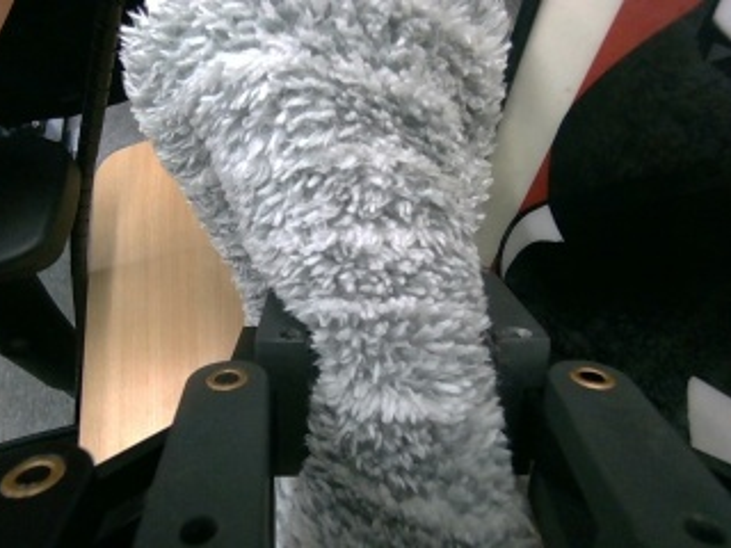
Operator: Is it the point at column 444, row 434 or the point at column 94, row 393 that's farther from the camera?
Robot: The point at column 94, row 393.
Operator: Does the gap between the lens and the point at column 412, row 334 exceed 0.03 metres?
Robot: Yes.
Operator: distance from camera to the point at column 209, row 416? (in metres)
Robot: Around 0.064 metres.
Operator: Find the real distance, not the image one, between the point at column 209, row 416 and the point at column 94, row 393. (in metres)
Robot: Around 0.283 metres.
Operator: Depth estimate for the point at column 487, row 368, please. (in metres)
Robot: Around 0.078 metres.
